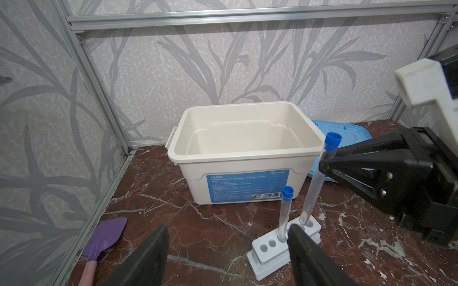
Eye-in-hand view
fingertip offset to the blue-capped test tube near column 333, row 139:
12.4 centimetres to the right; 0.7 centimetres up; 10.5 centimetres forward.
